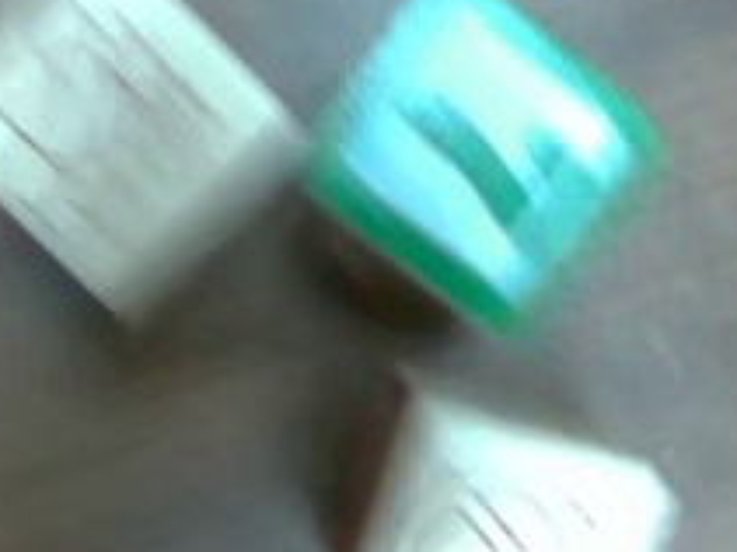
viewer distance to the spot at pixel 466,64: 12.4 centimeters
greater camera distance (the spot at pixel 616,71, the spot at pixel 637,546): The spot at pixel 616,71
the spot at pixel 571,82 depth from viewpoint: 12.5 centimeters
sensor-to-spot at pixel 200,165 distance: 12.3 centimeters
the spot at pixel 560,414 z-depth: 15.8 centimeters
